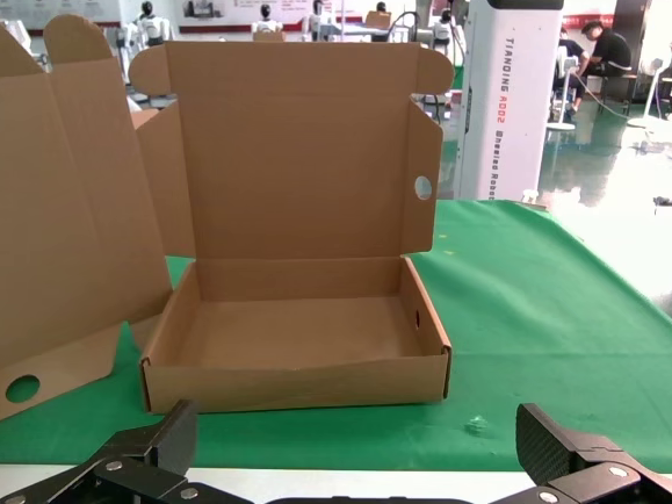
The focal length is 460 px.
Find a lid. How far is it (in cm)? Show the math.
Location: (309, 143)
Opposite edges: (291, 43), (291, 257)
Size in the image = 257 − 43 = 214 px
Actual size ≈ 22.4 cm
Depth = focal length × actual size / size in the image = 460 × 22.4 / 214 = 48.1 cm
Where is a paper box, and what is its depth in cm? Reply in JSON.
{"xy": [301, 309], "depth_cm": 51.4}
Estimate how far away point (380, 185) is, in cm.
48.9
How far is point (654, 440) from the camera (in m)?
0.343
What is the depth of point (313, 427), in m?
0.354
